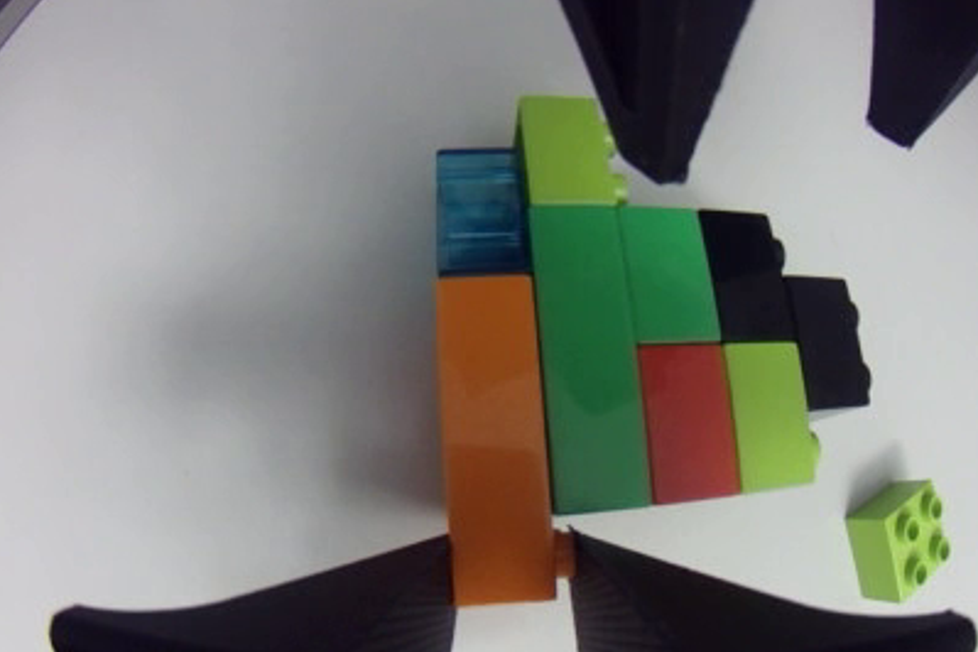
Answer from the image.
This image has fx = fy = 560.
> With the gripper opened to 2 in, will the orange brick @ (486, 339) fit between the fingers?
1. Yes
2. No
1
> How far is the lime brick @ (562, 133) from the orange brick @ (486, 339)?
1. 2 in
2. 3 in
1
> How much distance separates the camera from the small green brick @ (900, 542)?
1. 2 in
2. 6 in
3. 10 in
4. 3 in
2
> What is the distance between the camera and the lime brick @ (562, 133)?
1. 5 in
2. 3 in
3. 1 in
1
> Give the depth of the orange brick @ (486, 339) relative to the camera.
1. 3 in
2. 6 in
3. 4 in
4. 2 in
3
